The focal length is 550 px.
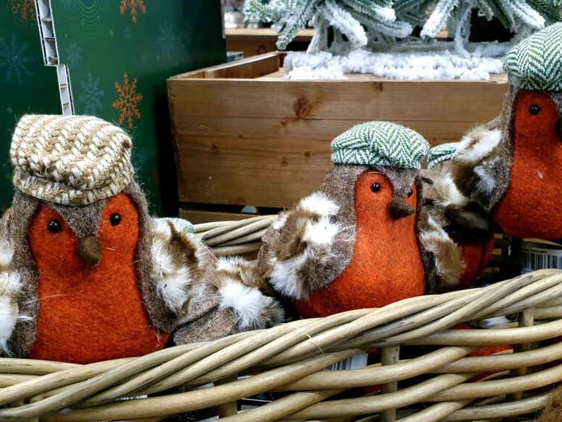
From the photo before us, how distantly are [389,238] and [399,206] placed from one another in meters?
0.04

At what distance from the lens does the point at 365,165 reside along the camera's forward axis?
0.48 meters

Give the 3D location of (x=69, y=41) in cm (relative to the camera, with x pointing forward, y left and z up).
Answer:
(69, 26, 21)

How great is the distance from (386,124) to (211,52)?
2.46 ft

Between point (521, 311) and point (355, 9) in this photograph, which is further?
point (355, 9)

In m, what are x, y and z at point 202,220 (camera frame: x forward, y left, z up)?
(0.99, 0.14, -0.02)

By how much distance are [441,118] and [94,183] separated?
0.57m

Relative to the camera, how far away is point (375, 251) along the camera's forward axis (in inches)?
18.9

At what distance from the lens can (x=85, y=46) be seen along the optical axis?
28.6 inches

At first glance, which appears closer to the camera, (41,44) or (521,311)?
(521,311)

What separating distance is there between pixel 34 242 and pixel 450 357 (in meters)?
0.35

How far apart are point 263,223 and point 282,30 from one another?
45cm

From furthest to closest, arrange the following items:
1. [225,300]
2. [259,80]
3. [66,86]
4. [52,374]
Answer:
[259,80] → [66,86] → [225,300] → [52,374]

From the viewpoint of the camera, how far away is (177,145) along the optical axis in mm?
944

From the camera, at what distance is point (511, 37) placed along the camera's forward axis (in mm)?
1228

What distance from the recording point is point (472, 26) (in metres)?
1.27

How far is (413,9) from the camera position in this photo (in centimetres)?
106

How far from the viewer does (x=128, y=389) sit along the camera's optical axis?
1.35ft

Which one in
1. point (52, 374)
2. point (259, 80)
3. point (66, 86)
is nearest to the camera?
point (52, 374)

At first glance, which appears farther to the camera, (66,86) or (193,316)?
(66,86)

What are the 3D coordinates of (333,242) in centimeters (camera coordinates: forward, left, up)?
(48, -5, -3)

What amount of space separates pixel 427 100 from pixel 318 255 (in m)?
0.44

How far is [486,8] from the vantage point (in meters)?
0.96
